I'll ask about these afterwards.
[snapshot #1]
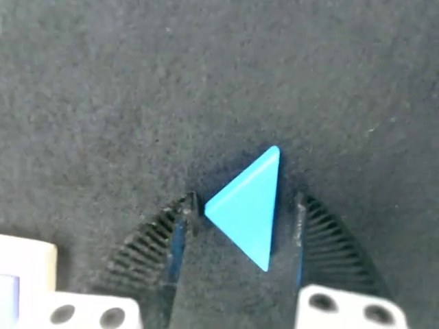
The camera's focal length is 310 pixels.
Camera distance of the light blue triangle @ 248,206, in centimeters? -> Maybe 11.3 centimeters.
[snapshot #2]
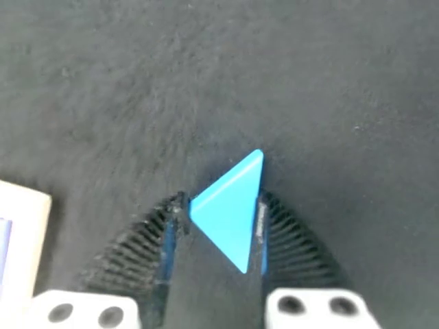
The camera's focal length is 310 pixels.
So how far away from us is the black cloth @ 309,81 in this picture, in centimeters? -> I'd say 12.1 centimeters.
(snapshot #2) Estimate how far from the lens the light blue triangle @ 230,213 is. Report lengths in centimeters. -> 12.5 centimeters from the camera.
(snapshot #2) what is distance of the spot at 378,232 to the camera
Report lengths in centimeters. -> The camera is 14.6 centimeters from the spot at 378,232.
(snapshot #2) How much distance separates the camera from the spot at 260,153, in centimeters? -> That's 12.6 centimeters.
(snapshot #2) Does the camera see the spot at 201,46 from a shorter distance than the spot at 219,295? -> Yes
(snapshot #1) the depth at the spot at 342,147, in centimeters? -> Roughly 11.1 centimeters.
